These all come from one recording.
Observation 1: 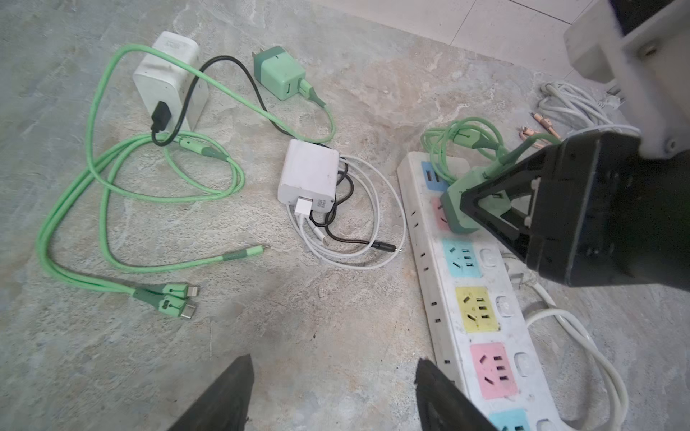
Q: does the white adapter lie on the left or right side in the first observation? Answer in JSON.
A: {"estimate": "left"}
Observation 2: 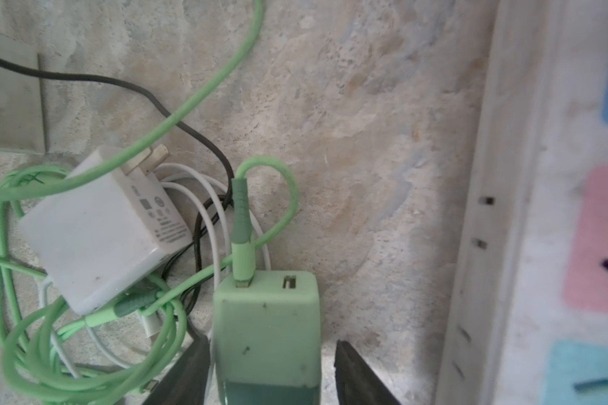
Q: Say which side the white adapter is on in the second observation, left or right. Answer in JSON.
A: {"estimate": "left"}
